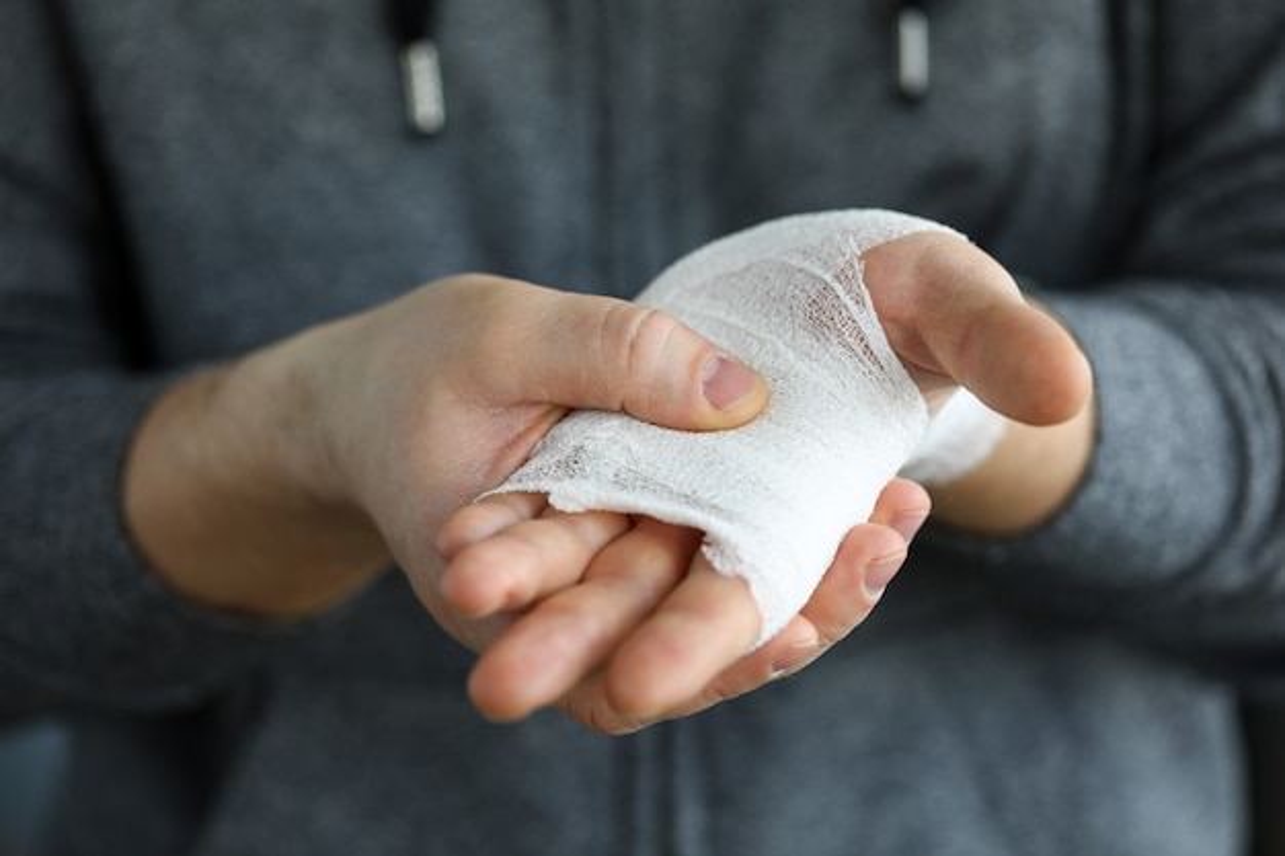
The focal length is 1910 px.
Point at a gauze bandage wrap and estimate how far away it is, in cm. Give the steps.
Pixel: (799, 430)
Opposite edges: (688, 524), (889, 212)
Size in the image = √((889 - 688)² + (524 - 212)²) = 371 px
Actual size ≈ 7.6 cm
Distance from the camera = focal length × actual size / size in the image = 1910 × 7.6 / 371 = 39.1 cm
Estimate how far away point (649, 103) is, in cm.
52.3
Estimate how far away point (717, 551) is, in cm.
36.1
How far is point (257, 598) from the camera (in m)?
0.502
